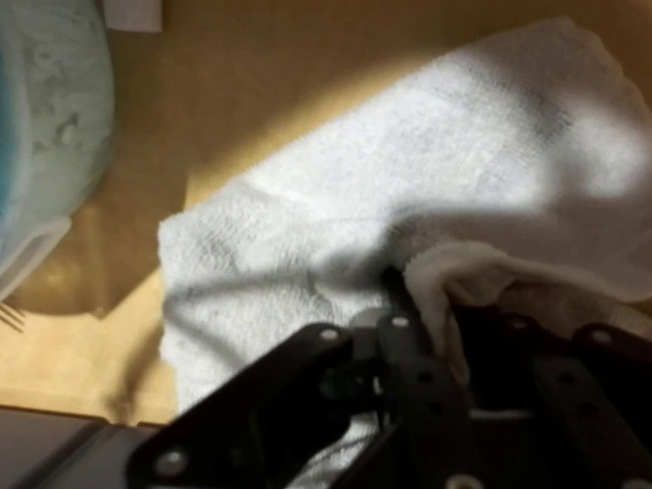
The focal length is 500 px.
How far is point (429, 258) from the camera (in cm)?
15.4
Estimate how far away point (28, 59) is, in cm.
12.9
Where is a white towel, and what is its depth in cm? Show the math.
Pixel: (442, 150)
Opposite edges: (386, 89), (445, 324)
Apparent size = √((445 − 386)² + (324 − 89)²) = 242 px
Actual size ≈ 7.8 cm
Depth = focal length × actual size / apparent size = 500 × 7.8 / 242 = 16.1 cm
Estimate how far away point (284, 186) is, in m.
0.181
